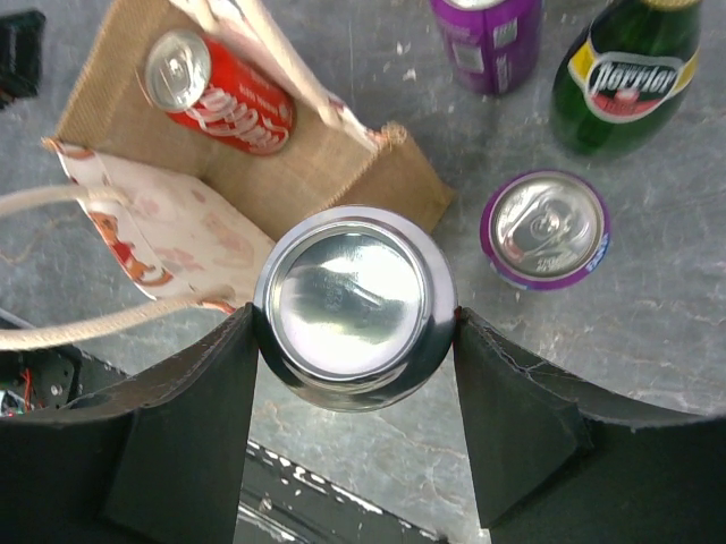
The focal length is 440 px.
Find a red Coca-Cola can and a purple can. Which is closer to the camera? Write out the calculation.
Red Coca-Cola can: at (216, 95), depth ≈ 29.8 cm
Purple can: at (490, 34), depth ≈ 24.7 cm
Compare the depths: 24.7 < 29.8
Closer: purple can
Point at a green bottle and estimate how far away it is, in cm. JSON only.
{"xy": [624, 76], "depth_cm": 19.5}
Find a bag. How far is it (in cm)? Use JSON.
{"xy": [190, 212], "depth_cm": 35.4}
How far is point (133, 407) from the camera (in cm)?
7.0
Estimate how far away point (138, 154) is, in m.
0.34
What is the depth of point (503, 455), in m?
0.10
